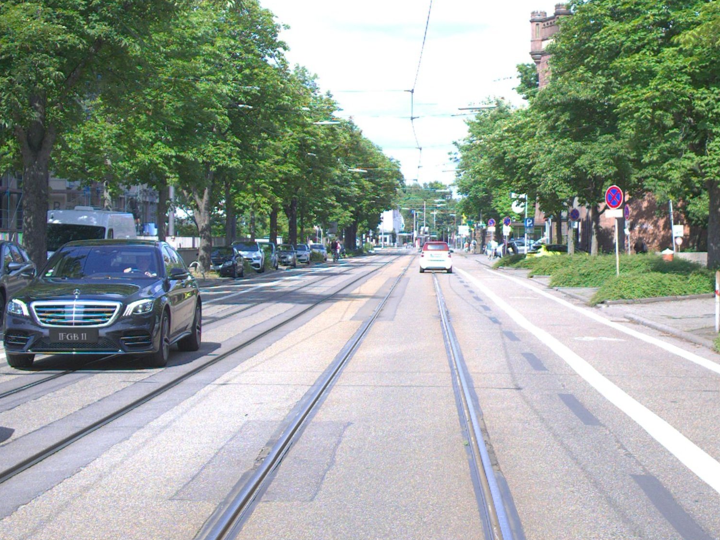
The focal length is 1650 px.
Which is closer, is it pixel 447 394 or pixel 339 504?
pixel 339 504

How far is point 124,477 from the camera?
10.5 m

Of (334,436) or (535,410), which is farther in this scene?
(535,410)

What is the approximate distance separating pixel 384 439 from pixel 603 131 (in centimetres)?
6096

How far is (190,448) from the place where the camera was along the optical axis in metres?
12.0

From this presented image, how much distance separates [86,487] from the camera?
402 inches

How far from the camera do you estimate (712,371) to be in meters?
20.2

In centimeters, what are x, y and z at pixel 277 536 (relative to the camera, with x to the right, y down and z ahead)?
(-43, 137, 854)

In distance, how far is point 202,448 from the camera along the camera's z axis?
12117 millimetres

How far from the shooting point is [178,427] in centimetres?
1336

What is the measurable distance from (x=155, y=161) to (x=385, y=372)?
3578 centimetres

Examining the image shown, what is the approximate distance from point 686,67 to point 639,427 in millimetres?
28493

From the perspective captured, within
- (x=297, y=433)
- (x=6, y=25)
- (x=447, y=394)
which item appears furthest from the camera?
(x=6, y=25)

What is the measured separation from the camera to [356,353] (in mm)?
22267

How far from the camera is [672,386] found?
58.8 feet

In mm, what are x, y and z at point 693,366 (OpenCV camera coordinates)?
(4247, 1217, 20966)

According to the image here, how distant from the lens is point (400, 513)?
9195 millimetres

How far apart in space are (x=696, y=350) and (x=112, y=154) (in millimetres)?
27162

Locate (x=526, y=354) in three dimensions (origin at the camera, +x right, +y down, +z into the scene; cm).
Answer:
(225, 113, 2240)

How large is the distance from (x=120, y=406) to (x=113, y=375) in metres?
3.48

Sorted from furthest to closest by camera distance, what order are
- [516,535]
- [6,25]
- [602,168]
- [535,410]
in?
[602,168] → [6,25] → [535,410] → [516,535]

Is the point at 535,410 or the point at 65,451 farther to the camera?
the point at 535,410

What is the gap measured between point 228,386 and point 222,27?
4248cm
